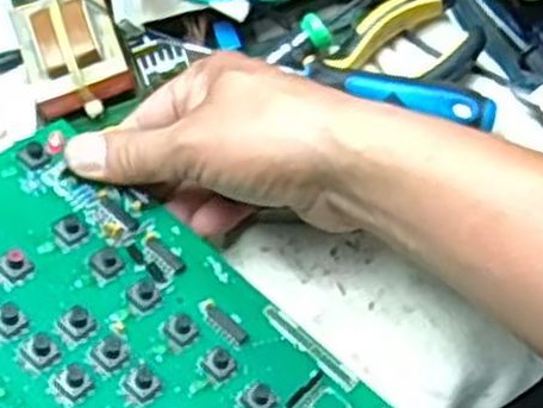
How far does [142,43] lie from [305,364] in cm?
18.7

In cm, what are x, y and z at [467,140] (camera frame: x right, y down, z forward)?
(7.3, -2.4, 35.3)

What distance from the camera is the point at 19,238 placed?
40.0cm

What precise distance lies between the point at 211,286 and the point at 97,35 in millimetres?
148

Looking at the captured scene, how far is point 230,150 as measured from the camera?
0.387m

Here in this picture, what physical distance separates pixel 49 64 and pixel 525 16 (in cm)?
24.4

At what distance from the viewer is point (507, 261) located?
1.095 feet

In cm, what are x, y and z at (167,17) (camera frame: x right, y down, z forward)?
(-5.1, -9.2, 48.0)

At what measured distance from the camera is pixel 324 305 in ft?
1.415

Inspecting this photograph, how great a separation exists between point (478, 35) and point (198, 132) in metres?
0.161

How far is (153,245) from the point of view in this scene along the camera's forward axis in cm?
41.7

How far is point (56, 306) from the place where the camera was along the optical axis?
15.12 inches

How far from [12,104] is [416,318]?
0.240m

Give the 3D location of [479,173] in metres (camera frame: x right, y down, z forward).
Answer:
(0.076, -0.011, 0.342)

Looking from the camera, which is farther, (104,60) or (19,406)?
(104,60)

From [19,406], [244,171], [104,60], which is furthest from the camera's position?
[104,60]

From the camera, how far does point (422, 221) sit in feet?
1.174

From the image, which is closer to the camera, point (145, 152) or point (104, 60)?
point (145, 152)

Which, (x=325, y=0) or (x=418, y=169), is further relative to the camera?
(x=325, y=0)

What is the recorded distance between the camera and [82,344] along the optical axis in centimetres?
37.7

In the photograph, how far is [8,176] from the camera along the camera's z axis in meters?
0.419

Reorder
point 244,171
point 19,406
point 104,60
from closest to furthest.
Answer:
point 19,406
point 244,171
point 104,60

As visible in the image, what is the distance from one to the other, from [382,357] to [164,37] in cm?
19.2
